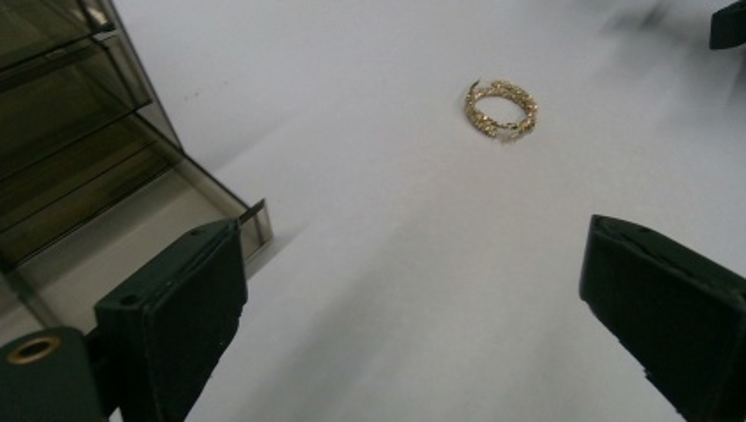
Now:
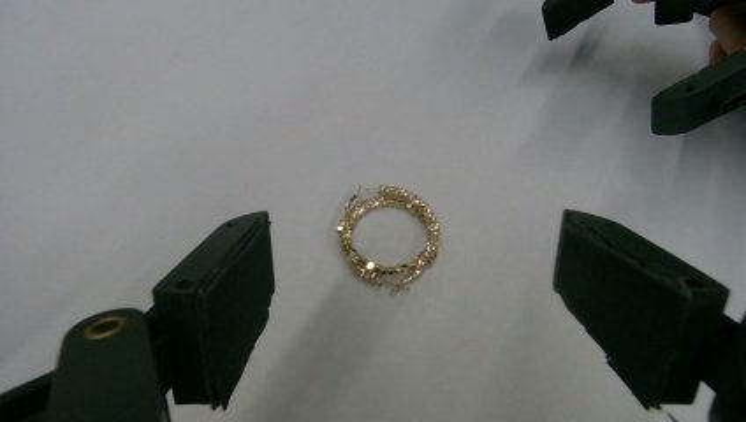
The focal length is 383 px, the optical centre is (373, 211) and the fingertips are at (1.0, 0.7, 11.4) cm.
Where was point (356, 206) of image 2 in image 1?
[476, 91]
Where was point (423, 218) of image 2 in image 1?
[525, 103]
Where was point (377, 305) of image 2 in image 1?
[492, 149]
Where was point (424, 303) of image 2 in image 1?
[526, 151]
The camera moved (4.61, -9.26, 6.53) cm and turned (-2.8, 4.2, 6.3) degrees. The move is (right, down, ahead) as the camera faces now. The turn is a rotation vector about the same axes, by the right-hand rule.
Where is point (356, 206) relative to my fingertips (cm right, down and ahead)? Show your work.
In image 1: (476, 91)
Lens distortion: small
Corrected for the turn = (476, 91) rotated by (2.8, -4.2, -6.3) degrees = (433, 63)
Parallax in y = 63 - 206 = -143 px
Pixels from centre = 63 - 211 = -148 px
Depth = (focal length * move down - pixels from centre * move ahead) / parallax = (383 * (-9.26) - (-148) * 6.53) / (-143) = (-3546.58 - (-966.44)) / (-143) = -2580.14 / (-143) = 18.0 cm
Right of the camera = (x - centre x) * depth / focal length = (356 - 373) * 18.0 / 383 = -0.8 cm
Down from the camera = (y - centre y) * depth / focal length = (206 - 211) * 18.0 / 383 = -0.2 cm
Offset = (right, down, depth) - fingertips = (-0.8, -0.2, 18.0) - (1.0, 0.7, 11.4) = (-1.8, -0.9, 6.6) cm
Is that point where the fingertips would close? no
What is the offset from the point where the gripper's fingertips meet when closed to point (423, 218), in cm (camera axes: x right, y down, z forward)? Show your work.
In image 1: (525, 103)
Lens distortion: small
Corrected for the turn = (525, 103) rotated by (2.8, -4.2, -6.3) degrees = (482, 71)
Parallax in y = 71 - 218 = -147 px
Pixels from centre = 71 - 211 = -140 px
Depth = (focal length * move down - pixels from centre * move ahead) / parallax = (383 * (-9.26) - (-140) * 6.53) / (-147) = (-3546.58 - (-914.2)) / (-147) = -2632.38 / (-147) = 17.9 cm
Right of the camera = (x - centre x) * depth / focal length = (423 - 373) * 17.9 / 383 = 2.3 cm
Down from the camera = (y - centre y) * depth / focal length = (218 - 211) * 17.9 / 383 = 0.3 cm
Offset = (right, down, depth) - fingertips = (2.3, 0.3, 17.9) - (1.0, 0.7, 11.4) = (1.3, -0.4, 6.5) cm
Is that point where the fingertips would close? no
